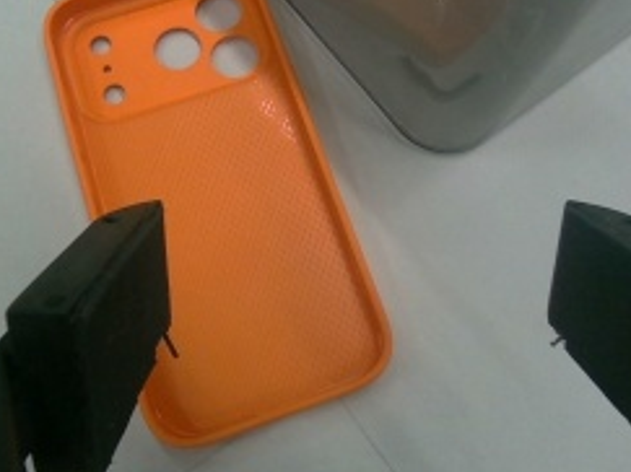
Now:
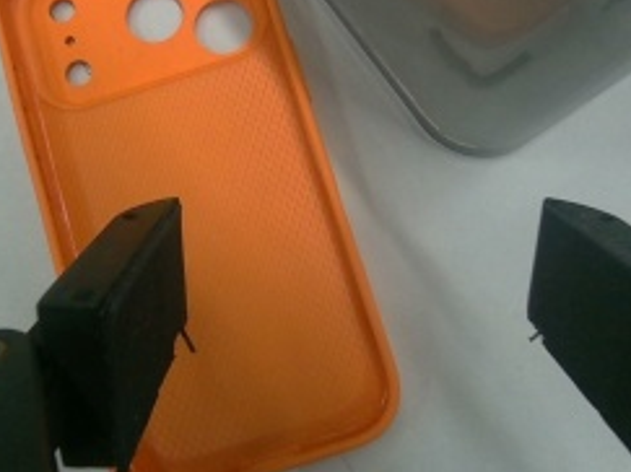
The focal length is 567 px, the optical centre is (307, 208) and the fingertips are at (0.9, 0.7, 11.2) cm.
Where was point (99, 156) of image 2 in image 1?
[132, 160]
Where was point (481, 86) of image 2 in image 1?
[444, 100]
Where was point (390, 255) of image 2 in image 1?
[379, 236]
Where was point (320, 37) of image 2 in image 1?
[314, 65]
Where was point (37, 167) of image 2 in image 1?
[82, 167]
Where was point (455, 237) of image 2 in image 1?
[431, 220]
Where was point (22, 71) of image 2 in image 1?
[68, 91]
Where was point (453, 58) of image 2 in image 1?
[420, 79]
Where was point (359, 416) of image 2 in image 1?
[358, 367]
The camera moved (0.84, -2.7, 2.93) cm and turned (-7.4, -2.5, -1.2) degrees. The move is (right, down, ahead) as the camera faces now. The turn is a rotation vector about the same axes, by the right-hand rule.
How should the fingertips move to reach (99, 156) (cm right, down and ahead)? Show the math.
Match in image 1: (132, 160)
Lens distortion: small
Corrected for the turn = (132, 160) rotated by (7.4, 2.5, 1.2) degrees = (157, 83)
Parallax in y = 83 - 156 = -73 px
Pixels from centre = 83 - 208 = -125 px
Depth = (focal length × move down - pixels from centre × move ahead) / parallax = (567 × (-2.7) - (-125) × 2.93) / (-73) = (-1530.9 - (-366.25)) / (-73) = -1164.65 / (-73) = 16.0 cm
Right of the camera = (x - centre x) × depth / focal length = (99 - 307) × 16.0 / 567 = -5.9 cm
Down from the camera = (y - centre y) × depth / focal length = (156 - 208) × 16.0 / 567 = -1.5 cm
From the fingertips = (right, down, depth) - fingertips = (-5.9, -1.5, 16.0) - (0.9, 0.7, 11.2) = (-6.8, -2.2, 4.8) cm
Between the fingers? no
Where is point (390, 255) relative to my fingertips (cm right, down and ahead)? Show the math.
Match in image 1: (379, 236)
Lens distortion: small
Corrected for the turn = (379, 236) rotated by (7.4, 2.5, 1.2) degrees = (405, 164)
Parallax in y = 164 - 255 = -91 px
Pixels from centre = 164 - 208 = -44 px
Depth = (focal length × move down - pixels from centre × move ahead) / parallax = (567 × (-2.7) - (-44) × 2.93) / (-91) = (-1530.9 - (-128.92)) / (-91) = -1401.98 / (-91) = 15.4 cm
Right of the camera = (x - centre x) × depth / focal length = (390 - 307) × 15.4 / 567 = 2.3 cm
Down from the camera = (y - centre y) × depth / focal length = (255 - 208) × 15.4 / 567 = 1.3 cm
From the fingertips = (right, down, depth) - fingertips = (2.3, 1.3, 15.4) - (0.9, 0.7, 11.2) = (1.4, 0.6, 4.2) cm
Between the fingers? no
